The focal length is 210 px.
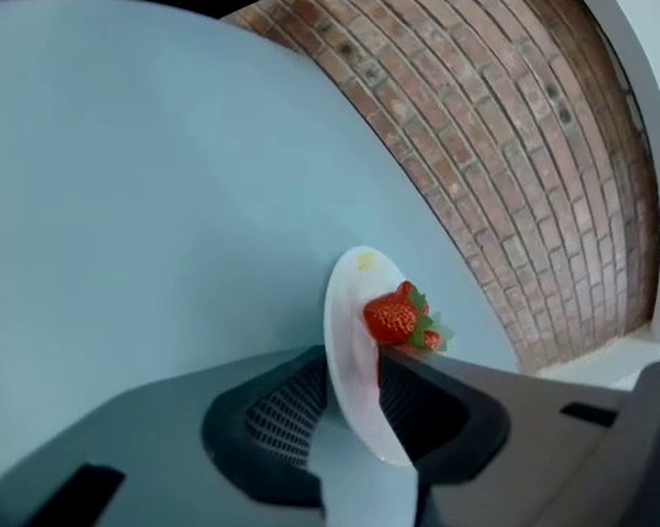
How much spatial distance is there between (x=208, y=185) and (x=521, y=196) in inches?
24.92

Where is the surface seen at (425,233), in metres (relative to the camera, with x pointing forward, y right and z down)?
(0.375, 0.180, -0.057)

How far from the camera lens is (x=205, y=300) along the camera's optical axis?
89 millimetres

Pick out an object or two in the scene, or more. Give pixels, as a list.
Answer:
- strawberry [394,316]

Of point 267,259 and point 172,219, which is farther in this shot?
point 267,259

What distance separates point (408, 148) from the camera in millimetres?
452

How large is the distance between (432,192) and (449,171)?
6.9 cm

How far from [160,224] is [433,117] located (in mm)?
544

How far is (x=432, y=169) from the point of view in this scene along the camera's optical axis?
18.02 inches

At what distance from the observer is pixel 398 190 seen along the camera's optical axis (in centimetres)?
37.4

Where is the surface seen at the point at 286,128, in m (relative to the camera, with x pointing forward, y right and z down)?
(0.195, -0.047, -0.138)

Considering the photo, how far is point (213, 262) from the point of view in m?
0.099

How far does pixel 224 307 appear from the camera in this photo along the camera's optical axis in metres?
0.094

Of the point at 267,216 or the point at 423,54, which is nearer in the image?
the point at 267,216

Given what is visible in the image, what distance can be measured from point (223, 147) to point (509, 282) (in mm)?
758

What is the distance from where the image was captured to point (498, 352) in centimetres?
43.0

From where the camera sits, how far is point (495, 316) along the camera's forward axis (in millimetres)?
580

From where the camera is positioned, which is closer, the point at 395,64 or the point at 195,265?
the point at 195,265
